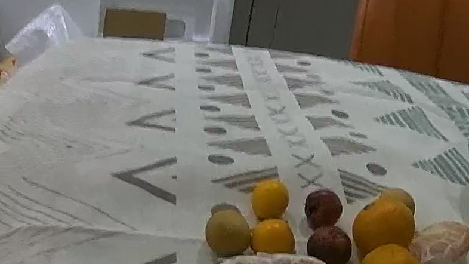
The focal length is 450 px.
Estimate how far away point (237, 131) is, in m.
0.357
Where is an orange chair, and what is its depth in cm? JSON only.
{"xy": [443, 25], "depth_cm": 83.3}
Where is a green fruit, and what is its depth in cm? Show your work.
Pixel: (227, 232)
Edge pixels: (205, 237), (250, 227)
Apparent size = √((250 − 205)² + (237 − 227)²) = 46 px
Physical size ≈ 2.6 cm
Depth = focal length × physical size / apparent size = 450 × 2.6 / 46 = 25.4 cm
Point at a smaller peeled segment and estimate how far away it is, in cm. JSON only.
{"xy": [443, 247], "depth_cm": 25.3}
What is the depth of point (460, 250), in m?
0.257
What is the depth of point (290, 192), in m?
0.303
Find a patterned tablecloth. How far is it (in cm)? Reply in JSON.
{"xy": [47, 163], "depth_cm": 28.1}
